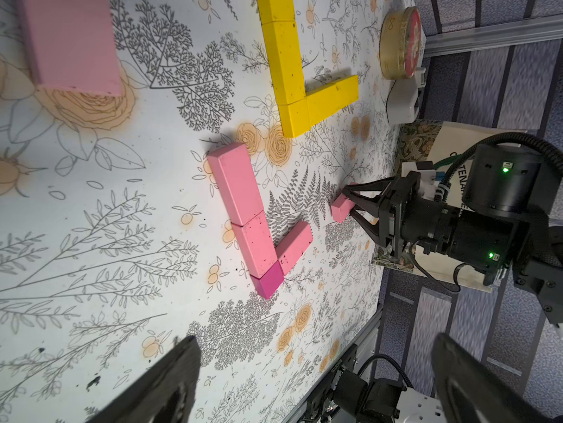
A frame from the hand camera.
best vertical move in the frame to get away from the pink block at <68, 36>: down
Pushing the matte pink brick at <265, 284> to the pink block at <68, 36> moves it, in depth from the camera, closer
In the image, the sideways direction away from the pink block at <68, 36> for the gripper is right.
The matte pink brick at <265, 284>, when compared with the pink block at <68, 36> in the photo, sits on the right.
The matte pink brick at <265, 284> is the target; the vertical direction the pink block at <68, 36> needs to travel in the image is down.
